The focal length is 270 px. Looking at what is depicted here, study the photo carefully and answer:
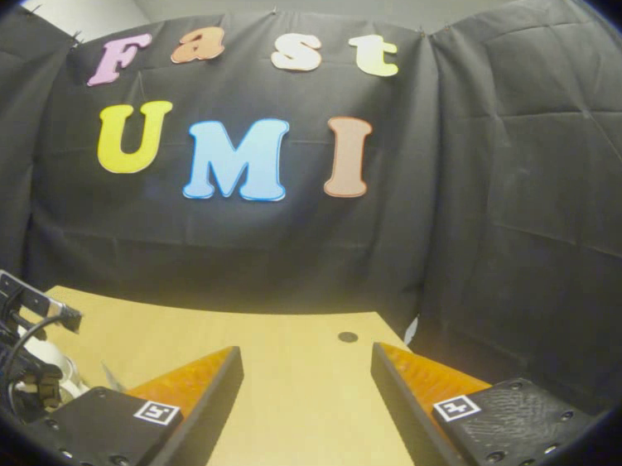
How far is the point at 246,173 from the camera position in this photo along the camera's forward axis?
881 millimetres

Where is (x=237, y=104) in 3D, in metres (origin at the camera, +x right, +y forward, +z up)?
(-0.283, 0.891, 0.561)

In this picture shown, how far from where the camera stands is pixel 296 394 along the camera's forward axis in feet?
1.37

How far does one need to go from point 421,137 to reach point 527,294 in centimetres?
76.1

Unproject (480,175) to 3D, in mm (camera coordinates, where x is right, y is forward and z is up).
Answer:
(595, 775, 225)

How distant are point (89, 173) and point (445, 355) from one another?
5.023 feet

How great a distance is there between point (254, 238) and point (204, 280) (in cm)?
24.5

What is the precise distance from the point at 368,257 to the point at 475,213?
0.42 m

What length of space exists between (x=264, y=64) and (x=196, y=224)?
32.48 inches

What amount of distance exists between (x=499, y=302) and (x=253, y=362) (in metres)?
0.72

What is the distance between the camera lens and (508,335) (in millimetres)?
590

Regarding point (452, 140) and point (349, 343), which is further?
point (452, 140)

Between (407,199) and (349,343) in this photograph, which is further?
(407,199)

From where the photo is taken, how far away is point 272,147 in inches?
35.05

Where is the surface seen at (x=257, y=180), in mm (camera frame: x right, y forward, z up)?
(-184, 881, 205)

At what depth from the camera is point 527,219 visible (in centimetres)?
61.1

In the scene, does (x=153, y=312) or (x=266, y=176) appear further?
(x=266, y=176)

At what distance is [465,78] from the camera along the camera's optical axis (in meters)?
0.84

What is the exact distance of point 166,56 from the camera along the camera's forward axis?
814 millimetres

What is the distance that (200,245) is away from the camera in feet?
2.83

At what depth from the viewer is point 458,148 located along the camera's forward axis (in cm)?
86.4
